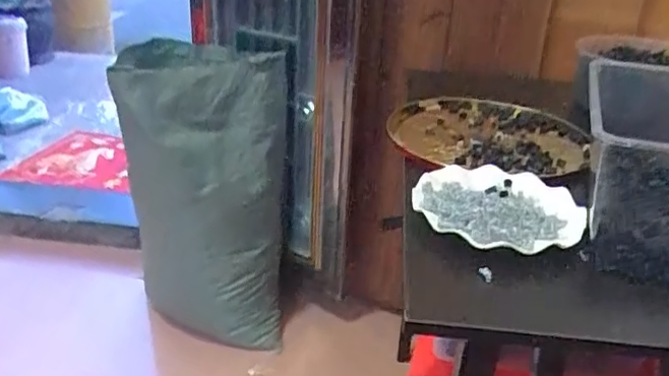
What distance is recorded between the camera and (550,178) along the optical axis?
0.816 metres

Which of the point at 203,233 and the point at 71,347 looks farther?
the point at 71,347

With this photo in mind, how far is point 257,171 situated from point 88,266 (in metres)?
0.739

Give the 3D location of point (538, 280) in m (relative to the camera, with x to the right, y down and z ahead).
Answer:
(0.208, 0.095, 0.613)

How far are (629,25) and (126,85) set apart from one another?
133.0cm

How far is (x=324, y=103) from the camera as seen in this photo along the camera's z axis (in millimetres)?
1400

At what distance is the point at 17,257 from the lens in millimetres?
1765

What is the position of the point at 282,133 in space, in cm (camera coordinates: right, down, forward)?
(-11.5, -11.9, 131.5)

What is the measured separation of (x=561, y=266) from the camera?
1.975 feet

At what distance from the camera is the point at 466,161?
83.5 cm

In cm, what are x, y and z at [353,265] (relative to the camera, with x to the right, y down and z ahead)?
(5.1, 21.0, 162.2)

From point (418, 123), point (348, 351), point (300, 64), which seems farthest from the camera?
point (348, 351)

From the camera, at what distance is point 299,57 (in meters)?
1.305

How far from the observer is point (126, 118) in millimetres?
1259

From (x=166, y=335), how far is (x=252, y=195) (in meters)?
0.547

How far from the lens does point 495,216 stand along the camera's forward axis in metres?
0.639

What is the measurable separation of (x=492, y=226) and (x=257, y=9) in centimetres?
86.4

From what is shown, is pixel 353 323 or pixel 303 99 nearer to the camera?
pixel 303 99

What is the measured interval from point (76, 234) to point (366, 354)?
97.2 cm

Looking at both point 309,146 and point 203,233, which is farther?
point 309,146

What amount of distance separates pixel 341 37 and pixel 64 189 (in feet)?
4.078

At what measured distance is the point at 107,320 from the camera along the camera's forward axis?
164.6 centimetres

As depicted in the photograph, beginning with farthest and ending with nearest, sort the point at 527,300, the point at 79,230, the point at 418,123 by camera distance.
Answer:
the point at 79,230, the point at 418,123, the point at 527,300
